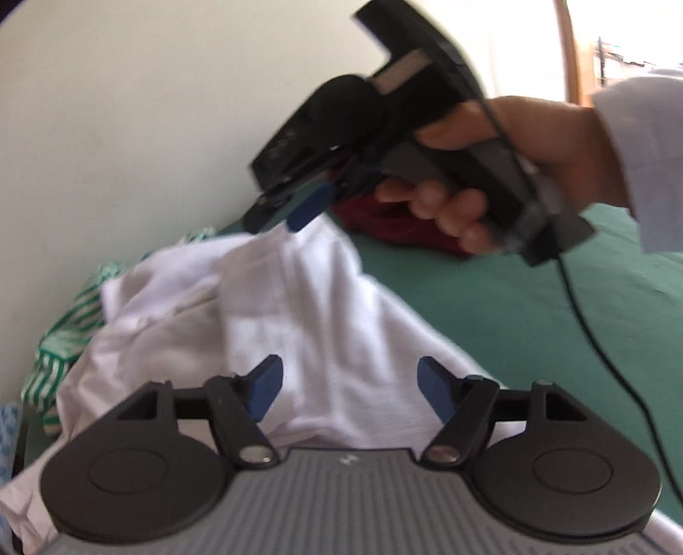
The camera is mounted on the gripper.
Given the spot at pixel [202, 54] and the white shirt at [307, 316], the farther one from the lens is the spot at pixel [202, 54].
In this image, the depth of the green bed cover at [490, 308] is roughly 20.7 cm.
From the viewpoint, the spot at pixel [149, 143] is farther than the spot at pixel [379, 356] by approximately 18.3 cm.
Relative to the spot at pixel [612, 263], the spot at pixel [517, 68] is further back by 48.6 cm.
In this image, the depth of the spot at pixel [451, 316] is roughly 21.2 cm.
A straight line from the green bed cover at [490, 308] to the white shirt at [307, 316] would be 12.4 cm long.
